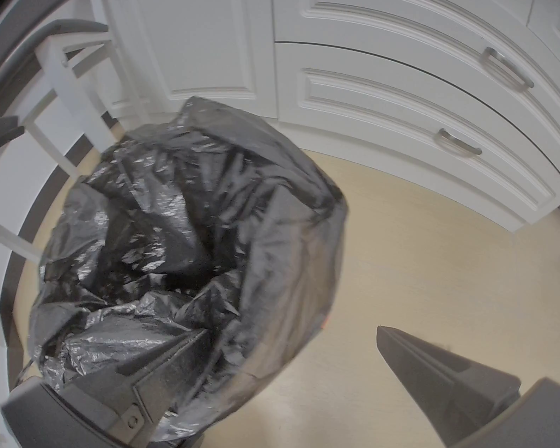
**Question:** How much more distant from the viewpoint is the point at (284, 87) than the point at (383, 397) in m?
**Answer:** 0.141 m.

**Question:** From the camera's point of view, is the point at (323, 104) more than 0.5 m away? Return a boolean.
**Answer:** False

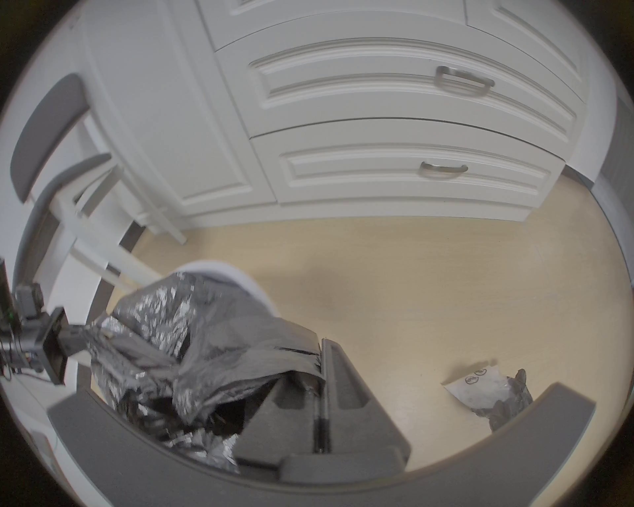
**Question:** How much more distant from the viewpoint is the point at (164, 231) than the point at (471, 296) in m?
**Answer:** 0.366 m.

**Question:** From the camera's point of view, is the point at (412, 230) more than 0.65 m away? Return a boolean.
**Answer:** False

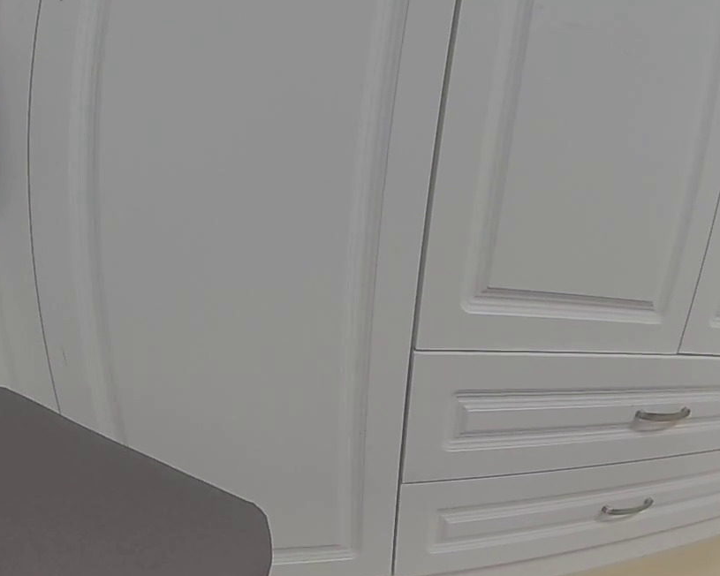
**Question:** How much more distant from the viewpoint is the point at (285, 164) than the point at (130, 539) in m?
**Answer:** 0.225 m.

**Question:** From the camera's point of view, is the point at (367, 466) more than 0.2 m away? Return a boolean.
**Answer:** True

